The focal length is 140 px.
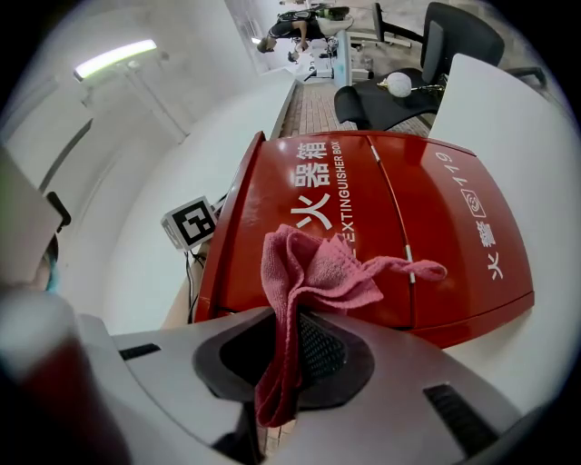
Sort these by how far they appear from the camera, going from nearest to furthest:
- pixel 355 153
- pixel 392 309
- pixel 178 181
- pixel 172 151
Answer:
pixel 392 309 → pixel 355 153 → pixel 178 181 → pixel 172 151

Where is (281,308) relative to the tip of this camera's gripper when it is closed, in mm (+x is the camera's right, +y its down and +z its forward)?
(3, -1, -8)

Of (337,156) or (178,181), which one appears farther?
(178,181)

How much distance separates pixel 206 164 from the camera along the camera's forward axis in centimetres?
79.0

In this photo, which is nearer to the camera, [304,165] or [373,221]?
[373,221]

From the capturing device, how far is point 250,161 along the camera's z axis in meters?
0.20

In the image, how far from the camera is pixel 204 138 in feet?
3.49

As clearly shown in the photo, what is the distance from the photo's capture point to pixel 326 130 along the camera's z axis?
0.86 meters

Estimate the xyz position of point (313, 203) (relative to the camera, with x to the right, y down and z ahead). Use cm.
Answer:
(3.0, -4.2, 15.1)

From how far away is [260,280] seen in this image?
133 mm

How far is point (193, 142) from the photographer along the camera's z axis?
113.2cm

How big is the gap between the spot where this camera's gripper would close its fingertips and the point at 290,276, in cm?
2.6

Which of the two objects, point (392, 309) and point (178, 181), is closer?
point (392, 309)

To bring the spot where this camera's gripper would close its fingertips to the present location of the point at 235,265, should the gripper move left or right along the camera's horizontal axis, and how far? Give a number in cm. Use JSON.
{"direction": "left", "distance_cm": 5.0}

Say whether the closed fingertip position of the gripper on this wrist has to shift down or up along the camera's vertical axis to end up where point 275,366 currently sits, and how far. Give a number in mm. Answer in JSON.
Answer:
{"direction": "down", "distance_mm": 50}

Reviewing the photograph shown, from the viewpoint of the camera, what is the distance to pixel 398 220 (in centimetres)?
12.3

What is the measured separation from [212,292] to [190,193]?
830 mm

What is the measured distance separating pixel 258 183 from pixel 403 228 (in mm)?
189

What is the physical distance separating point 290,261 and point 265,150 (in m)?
0.21

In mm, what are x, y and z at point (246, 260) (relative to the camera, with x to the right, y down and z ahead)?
(-44, 21, 145)

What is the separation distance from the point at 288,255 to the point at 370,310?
99 mm

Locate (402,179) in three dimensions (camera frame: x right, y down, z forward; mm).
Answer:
(151, -81, 139)

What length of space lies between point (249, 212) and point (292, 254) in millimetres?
92

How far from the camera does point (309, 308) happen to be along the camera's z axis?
99 mm

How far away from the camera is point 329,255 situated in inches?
4.29

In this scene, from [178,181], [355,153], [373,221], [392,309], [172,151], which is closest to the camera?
[392,309]

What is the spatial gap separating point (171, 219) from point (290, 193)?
174mm
